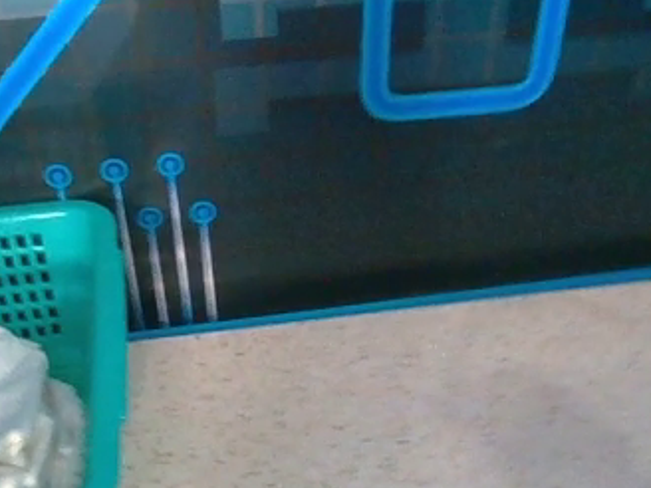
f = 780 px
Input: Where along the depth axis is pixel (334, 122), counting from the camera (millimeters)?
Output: 519 millimetres
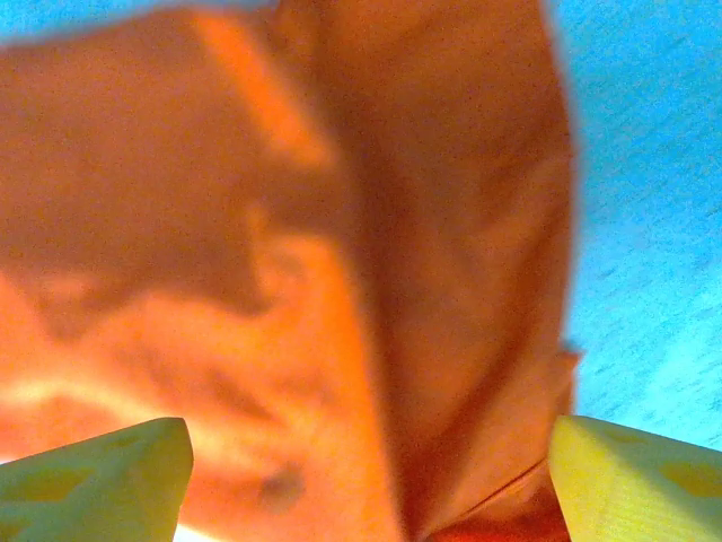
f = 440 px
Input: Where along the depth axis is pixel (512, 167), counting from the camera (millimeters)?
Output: 215 millimetres
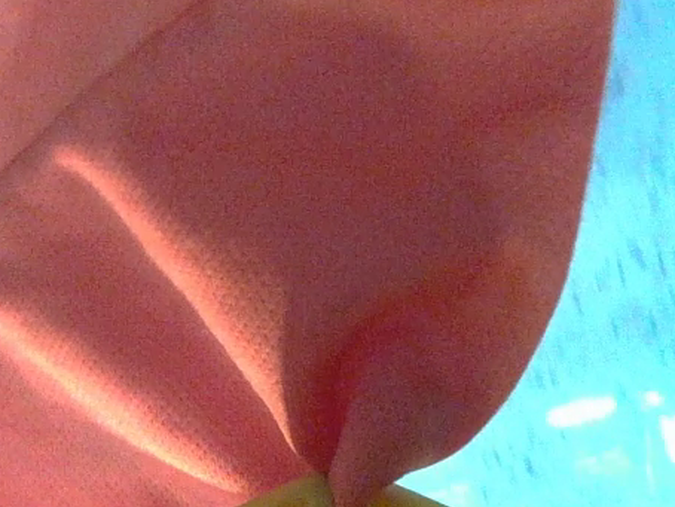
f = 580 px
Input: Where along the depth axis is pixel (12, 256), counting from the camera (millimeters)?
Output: 133 millimetres
